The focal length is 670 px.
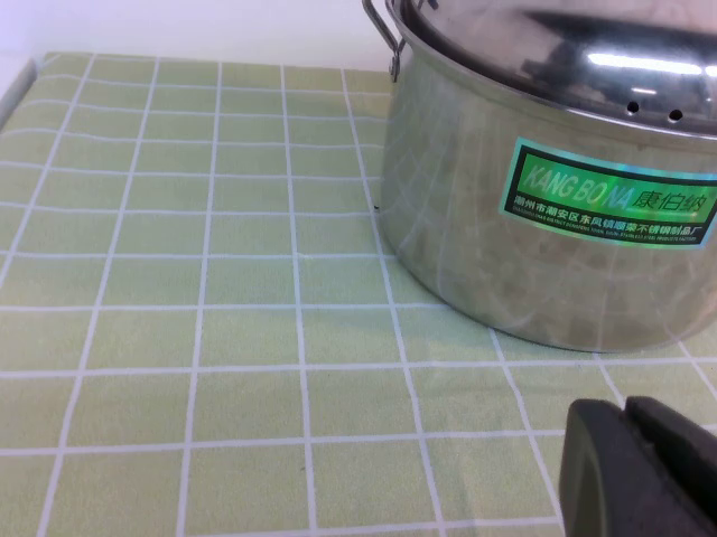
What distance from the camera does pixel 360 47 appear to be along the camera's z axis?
1.981 ft

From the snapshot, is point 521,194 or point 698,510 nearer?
point 698,510

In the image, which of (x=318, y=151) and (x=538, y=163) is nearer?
(x=538, y=163)

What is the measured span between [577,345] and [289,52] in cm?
38.5

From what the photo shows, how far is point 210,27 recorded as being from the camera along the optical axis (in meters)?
0.584

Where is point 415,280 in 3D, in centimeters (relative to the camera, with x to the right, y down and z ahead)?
(3.5, 0.2, 39.0)

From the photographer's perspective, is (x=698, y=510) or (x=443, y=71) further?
(x=443, y=71)

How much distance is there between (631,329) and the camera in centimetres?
34.2

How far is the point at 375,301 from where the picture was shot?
0.375 metres

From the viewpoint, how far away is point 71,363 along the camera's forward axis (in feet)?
1.060

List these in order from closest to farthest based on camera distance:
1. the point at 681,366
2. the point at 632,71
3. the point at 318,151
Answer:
the point at 632,71 < the point at 681,366 < the point at 318,151

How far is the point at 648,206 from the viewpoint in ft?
0.932

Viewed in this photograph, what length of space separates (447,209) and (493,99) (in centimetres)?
7.1

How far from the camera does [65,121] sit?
0.498 meters

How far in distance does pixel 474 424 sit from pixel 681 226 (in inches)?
4.95

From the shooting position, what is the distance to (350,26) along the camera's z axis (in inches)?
23.26

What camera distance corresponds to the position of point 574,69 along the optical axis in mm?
261

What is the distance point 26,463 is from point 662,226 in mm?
285

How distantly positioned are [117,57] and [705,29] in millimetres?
485

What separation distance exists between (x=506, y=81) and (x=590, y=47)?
0.033 metres

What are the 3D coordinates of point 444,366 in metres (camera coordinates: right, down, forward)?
(0.045, 0.045, 0.342)

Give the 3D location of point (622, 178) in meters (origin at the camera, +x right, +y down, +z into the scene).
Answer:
(0.109, -0.040, 0.276)

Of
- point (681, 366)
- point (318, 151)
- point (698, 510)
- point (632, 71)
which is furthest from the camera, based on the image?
point (318, 151)
